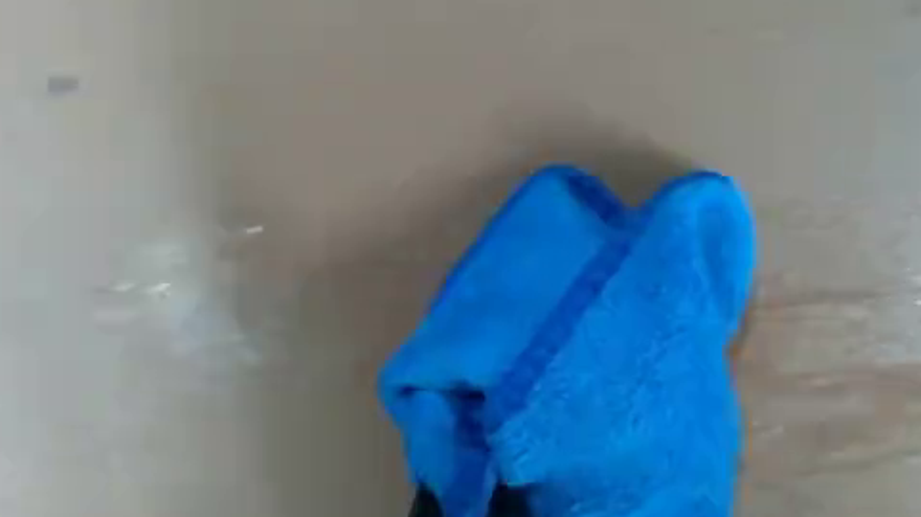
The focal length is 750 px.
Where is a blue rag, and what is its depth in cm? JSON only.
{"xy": [560, 374], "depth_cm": 13.4}
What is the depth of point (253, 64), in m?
0.15
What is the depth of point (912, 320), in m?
0.17
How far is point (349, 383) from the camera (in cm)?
17.0
